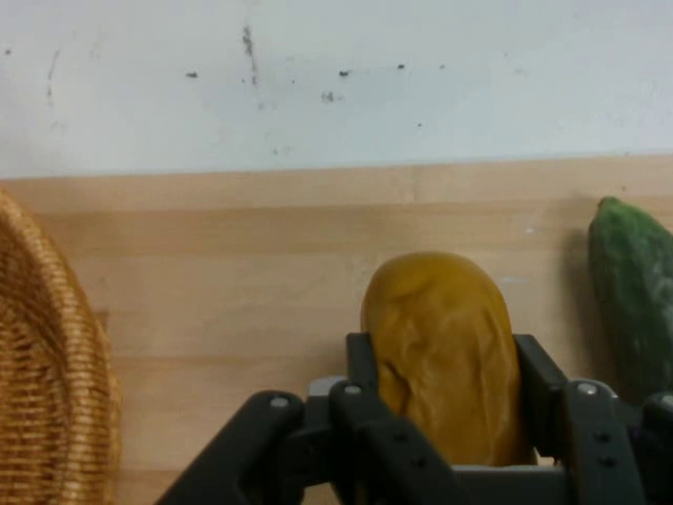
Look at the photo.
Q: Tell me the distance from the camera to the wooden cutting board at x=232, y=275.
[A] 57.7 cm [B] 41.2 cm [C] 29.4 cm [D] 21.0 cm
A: [C] 29.4 cm
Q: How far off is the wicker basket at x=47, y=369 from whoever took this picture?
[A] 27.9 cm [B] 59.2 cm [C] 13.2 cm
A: [A] 27.9 cm
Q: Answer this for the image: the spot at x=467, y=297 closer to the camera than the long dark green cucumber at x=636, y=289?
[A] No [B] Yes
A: [B] Yes
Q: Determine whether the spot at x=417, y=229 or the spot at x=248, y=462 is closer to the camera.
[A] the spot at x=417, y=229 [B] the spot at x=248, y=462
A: [B] the spot at x=248, y=462
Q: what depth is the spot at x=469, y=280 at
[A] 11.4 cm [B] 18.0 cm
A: [B] 18.0 cm
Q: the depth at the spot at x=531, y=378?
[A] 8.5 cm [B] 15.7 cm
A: [B] 15.7 cm
